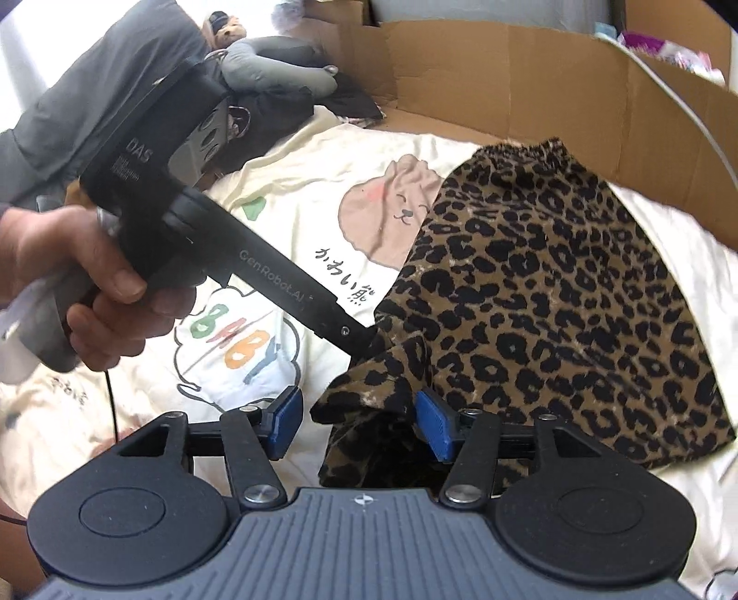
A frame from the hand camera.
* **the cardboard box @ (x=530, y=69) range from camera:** 38.4 cm
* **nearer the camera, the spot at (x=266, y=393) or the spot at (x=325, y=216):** the spot at (x=266, y=393)
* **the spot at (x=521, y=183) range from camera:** 32.9 cm
